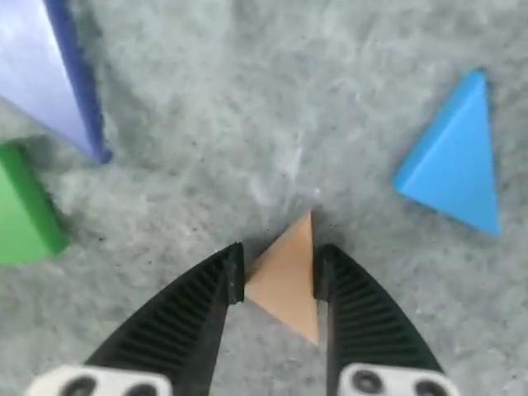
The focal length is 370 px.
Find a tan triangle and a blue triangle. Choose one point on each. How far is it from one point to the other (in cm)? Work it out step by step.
Tan triangle: at (284, 285), depth ≈ 12.6 cm
Blue triangle: at (457, 162), depth ≈ 10.6 cm
Offset in the image plane ≈ 6.2 cm
Depth offset = 12.6 − 10.6 = 2.0 cm
Distance = √(offset in the image plane² + depth offset²) = √(6.2² + 2.0²) = 6.5 cm
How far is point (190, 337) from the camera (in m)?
0.089
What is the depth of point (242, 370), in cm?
15.1
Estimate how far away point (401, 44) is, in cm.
9.5
